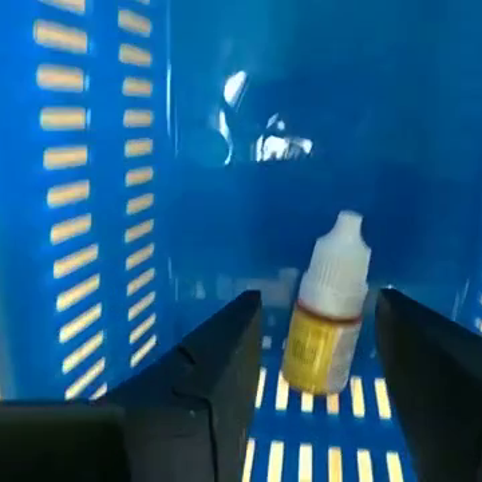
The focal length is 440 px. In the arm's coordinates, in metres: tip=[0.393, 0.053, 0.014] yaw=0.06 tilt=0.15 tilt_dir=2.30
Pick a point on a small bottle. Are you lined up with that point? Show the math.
Small bottle: pixel (327, 315)
Where the gripper would land: (328, 307)
Error right in the image ≈ 0.000 m
Error up in the image ≈ -0.002 m
Image right, in the arm's axes = (cos(yaw), sin(yaw)) = (cos(0.06), sin(0.06)) = (0.998, 0.060)
Image up, in the arm's axes = (-sin(yaw), cos(yaw)) = (-0.060, 0.998)
Move = error right × image right + error up × image up = 0.000 × (0.998, 0.060) + (-0.002) × (-0.060, 0.998) = (0.000, -0.002) m
New position = tip + move = (0.393, 0.053) + (0.000, -0.002) = (0.393, 0.051) m
Length of the move = √(0.000² + (-0.002)²) = 0.002 m
Lined up (within 0.02 m)? 0.002 < 0.02, so yes
